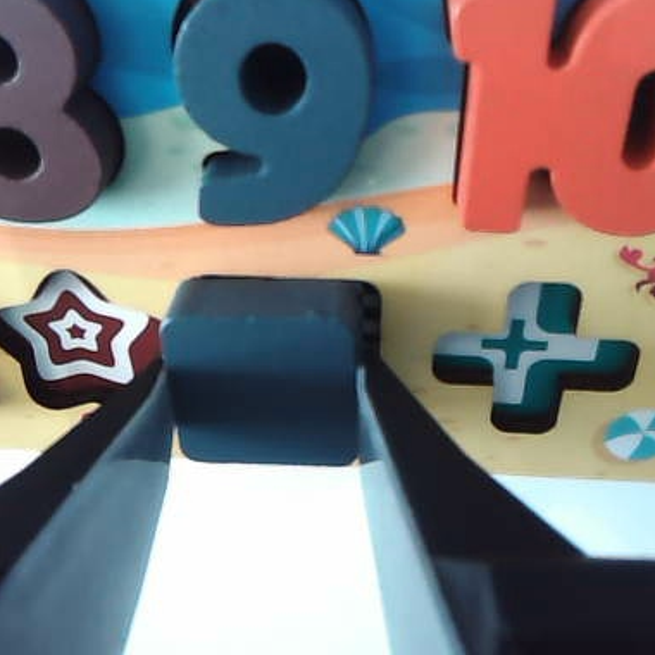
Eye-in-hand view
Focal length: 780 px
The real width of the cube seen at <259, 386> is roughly three centimetres.
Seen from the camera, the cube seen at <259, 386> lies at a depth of twelve centimetres.
